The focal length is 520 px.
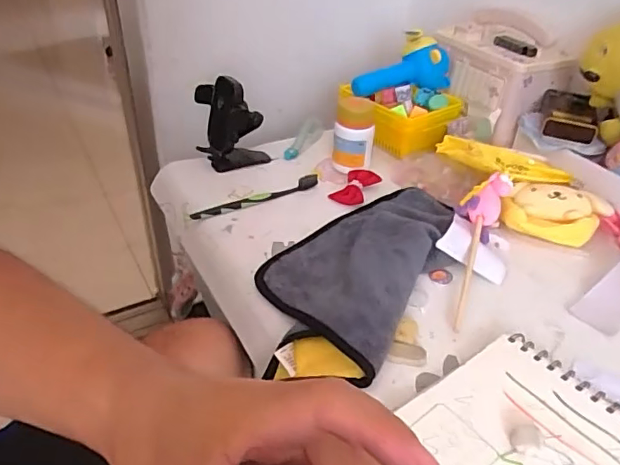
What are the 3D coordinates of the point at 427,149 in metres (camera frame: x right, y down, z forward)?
(0.160, -0.115, 0.712)

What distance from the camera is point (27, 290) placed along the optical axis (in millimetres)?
292

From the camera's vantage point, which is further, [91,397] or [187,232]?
[187,232]

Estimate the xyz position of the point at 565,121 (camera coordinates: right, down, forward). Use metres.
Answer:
(0.309, -0.134, 0.632)

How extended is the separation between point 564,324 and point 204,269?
369 mm

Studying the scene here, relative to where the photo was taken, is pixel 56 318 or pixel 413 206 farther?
pixel 413 206

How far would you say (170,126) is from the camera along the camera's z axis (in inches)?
34.13

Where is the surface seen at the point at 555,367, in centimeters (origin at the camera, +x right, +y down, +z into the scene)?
(20.2, 11.0, 43.5)

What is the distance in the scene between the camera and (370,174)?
2.200 feet

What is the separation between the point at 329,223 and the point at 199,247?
0.15 metres

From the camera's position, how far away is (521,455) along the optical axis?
378 mm

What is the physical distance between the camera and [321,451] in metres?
0.18

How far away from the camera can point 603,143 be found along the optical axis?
0.62 metres

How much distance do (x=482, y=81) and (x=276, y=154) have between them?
11.47 inches

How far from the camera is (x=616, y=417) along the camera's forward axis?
39.8cm

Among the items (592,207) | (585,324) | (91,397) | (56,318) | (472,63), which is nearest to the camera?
(91,397)

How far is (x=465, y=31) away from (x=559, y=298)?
1.253ft

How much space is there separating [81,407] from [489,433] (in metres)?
0.29

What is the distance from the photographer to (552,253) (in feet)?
1.86

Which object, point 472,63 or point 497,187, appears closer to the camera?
point 497,187

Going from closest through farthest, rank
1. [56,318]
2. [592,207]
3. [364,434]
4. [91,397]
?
[364,434] → [91,397] → [56,318] → [592,207]

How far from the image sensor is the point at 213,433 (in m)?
0.18

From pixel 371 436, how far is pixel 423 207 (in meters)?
0.49
